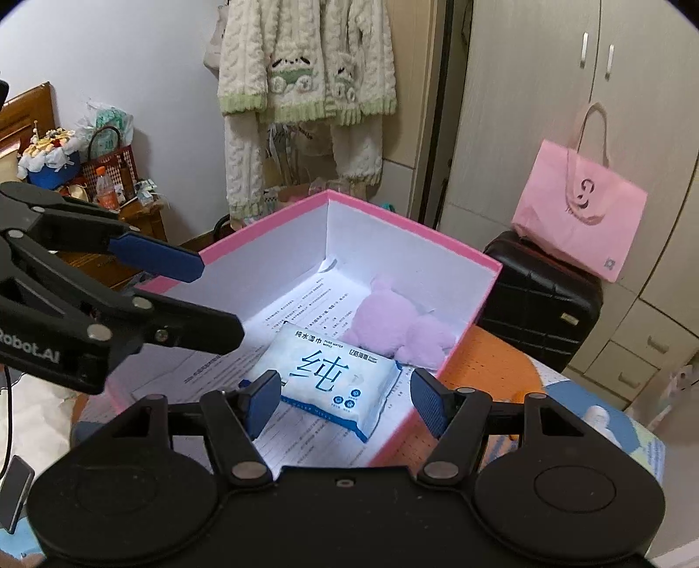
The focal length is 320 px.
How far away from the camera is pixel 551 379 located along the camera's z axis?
1.001 feet

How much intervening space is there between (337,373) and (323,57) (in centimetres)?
86.9

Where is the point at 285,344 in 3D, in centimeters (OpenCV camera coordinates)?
(-5.5, 3.9, 30.3)

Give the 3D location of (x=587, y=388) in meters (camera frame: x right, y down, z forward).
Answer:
(0.912, 0.317, 0.934)

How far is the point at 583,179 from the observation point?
589 millimetres

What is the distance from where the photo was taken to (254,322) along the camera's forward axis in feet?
1.117

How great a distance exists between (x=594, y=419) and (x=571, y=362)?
94.3 centimetres

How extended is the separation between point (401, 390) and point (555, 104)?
827 mm

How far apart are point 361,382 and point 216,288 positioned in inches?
6.06

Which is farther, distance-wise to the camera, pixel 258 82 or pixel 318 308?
pixel 258 82

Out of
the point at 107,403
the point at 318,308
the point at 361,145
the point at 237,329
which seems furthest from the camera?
the point at 361,145

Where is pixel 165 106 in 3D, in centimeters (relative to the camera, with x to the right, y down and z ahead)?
(-72.7, -80.7, 100.5)

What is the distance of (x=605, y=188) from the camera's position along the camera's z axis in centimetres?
55.7

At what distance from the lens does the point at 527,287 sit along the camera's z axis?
0.706 m

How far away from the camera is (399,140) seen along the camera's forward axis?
1.062m

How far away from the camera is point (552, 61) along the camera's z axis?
0.520m

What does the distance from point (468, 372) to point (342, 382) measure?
136mm

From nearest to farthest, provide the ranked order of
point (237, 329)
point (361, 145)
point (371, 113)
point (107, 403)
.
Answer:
1. point (237, 329)
2. point (107, 403)
3. point (371, 113)
4. point (361, 145)

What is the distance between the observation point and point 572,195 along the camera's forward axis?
24.26 inches

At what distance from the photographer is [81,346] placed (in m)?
0.062

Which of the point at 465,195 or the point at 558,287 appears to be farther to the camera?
the point at 465,195

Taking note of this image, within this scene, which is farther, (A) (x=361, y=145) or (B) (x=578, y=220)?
(A) (x=361, y=145)

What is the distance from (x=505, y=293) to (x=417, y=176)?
1.910ft
